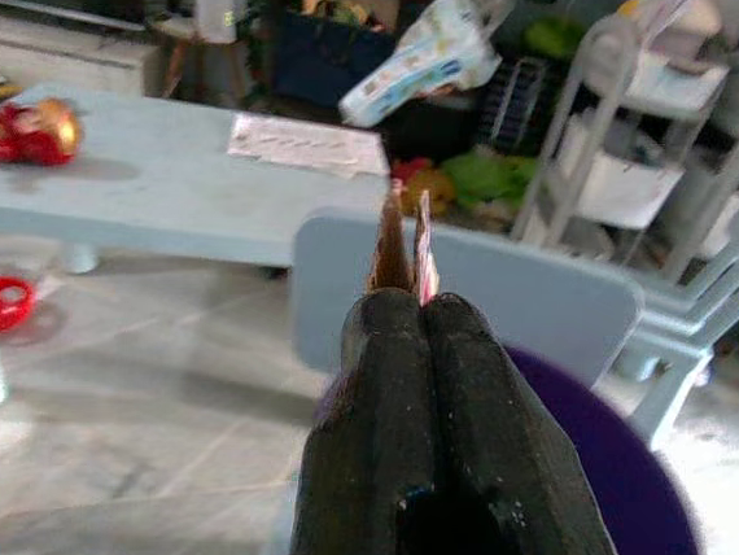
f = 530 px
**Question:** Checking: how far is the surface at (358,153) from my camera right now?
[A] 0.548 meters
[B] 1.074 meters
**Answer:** B

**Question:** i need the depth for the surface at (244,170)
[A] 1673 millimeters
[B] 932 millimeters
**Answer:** B

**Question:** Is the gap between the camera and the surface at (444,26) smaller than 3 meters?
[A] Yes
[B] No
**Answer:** A

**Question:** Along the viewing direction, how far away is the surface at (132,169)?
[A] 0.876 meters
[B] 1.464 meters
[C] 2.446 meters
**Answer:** A

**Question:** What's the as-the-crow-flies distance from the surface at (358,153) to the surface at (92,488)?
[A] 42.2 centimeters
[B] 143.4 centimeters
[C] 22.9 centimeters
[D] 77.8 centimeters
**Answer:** D

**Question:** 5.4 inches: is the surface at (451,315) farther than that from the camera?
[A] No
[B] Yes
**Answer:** A

